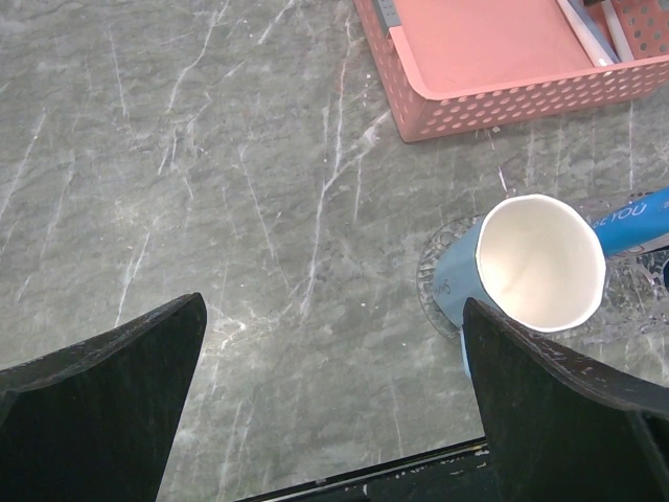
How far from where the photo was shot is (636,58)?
0.44 metres

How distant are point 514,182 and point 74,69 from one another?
15.35 inches

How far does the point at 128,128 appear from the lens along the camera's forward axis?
37.2 cm

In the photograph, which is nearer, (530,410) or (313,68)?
(530,410)

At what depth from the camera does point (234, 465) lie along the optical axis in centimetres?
31.8

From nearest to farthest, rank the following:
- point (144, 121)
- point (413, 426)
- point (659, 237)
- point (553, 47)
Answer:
point (659, 237) < point (413, 426) < point (144, 121) < point (553, 47)

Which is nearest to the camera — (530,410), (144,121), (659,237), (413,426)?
(530,410)

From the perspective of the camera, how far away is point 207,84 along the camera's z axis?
39.2 centimetres

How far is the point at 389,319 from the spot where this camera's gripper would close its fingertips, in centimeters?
21.5

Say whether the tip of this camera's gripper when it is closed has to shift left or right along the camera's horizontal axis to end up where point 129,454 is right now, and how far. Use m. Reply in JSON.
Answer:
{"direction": "left", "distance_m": 0.046}

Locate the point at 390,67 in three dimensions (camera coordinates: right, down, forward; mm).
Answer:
(45, -147, 360)

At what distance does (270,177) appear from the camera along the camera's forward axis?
376mm

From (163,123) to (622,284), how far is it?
1.305ft

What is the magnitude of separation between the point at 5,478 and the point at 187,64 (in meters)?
0.39

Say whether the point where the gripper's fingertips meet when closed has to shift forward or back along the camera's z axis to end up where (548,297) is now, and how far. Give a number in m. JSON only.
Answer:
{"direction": "forward", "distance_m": 0.147}

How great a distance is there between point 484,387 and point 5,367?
0.33 meters

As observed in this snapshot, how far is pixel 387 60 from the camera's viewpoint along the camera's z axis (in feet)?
1.19

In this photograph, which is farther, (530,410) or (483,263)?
(483,263)

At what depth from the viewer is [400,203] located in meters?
0.38

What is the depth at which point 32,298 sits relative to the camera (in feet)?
1.08

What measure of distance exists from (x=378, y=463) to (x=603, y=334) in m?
0.21

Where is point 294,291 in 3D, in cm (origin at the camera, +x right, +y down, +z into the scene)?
(-3.1, 3.1, 35.4)

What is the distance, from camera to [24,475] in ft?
0.23

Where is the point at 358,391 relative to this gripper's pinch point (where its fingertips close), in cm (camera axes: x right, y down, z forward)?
(1.9, 8.8, 19.1)

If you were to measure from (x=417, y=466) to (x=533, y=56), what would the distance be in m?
0.39

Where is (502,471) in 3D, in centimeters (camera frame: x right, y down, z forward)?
(4.2, 5.5, 11.0)

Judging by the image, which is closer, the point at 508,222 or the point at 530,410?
the point at 530,410
